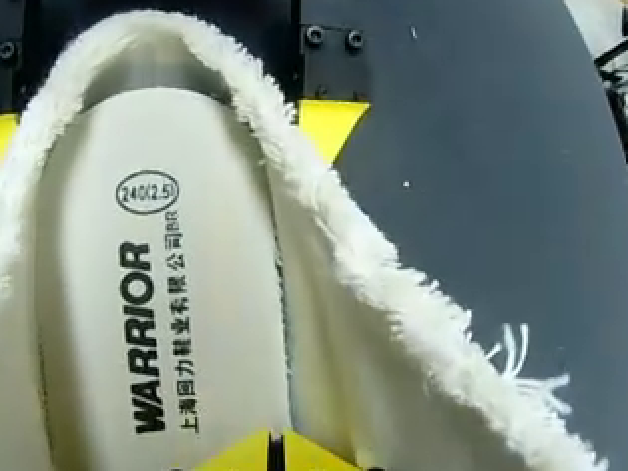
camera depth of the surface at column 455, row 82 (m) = 0.171
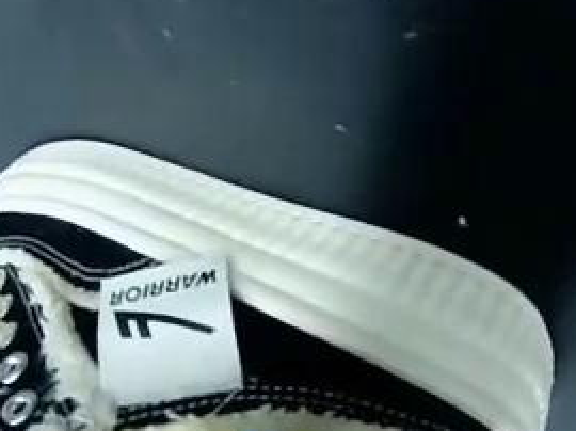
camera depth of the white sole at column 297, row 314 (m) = 0.099
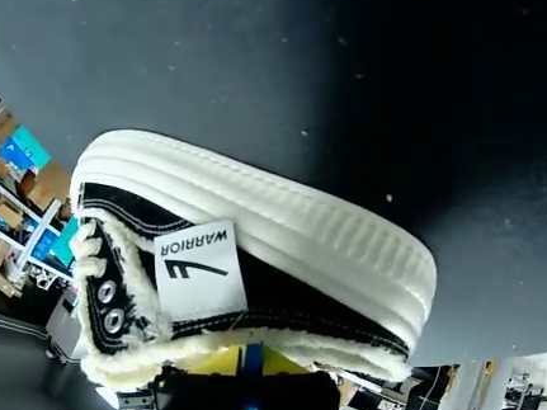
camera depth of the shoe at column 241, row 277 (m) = 0.092
